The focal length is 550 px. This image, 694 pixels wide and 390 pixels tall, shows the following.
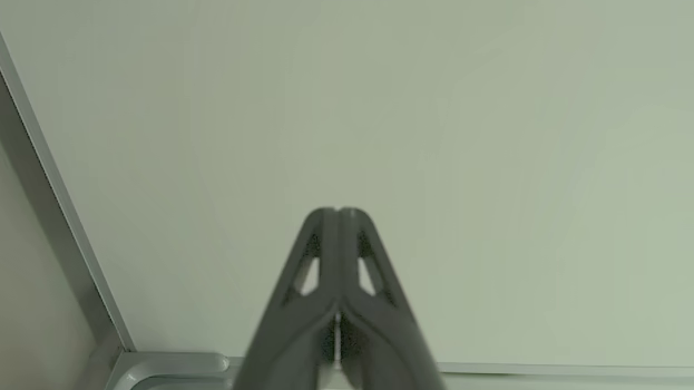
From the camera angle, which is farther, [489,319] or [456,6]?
[489,319]

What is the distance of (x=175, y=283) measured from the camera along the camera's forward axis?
0.788m

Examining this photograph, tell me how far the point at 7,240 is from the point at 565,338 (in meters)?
0.798

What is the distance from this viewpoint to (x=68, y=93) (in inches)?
24.28

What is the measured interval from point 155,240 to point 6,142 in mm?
235

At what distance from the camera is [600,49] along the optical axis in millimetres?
558

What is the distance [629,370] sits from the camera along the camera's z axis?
848 millimetres

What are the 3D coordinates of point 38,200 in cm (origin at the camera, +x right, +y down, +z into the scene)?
(-44.6, 0.7, 76.2)

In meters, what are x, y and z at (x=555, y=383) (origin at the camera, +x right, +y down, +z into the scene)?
(0.331, 0.299, 0.870)

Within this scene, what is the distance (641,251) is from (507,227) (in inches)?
6.85

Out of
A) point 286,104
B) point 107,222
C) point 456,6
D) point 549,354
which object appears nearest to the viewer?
point 456,6

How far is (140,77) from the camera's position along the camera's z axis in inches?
23.69

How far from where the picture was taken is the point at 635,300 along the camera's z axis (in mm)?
757

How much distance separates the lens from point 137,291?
0.803 metres

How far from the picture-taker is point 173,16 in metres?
0.562

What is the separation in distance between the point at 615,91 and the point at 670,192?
157 mm

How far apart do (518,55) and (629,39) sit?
0.353 ft

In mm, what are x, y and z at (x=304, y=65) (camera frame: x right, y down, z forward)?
(-45, -142, 587)

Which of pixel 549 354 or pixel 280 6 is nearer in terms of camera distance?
pixel 280 6

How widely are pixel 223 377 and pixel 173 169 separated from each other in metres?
0.391

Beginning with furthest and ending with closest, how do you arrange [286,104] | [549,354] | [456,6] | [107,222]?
[549,354] > [107,222] > [286,104] > [456,6]

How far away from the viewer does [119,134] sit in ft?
2.119

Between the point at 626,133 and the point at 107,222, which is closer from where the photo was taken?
the point at 626,133
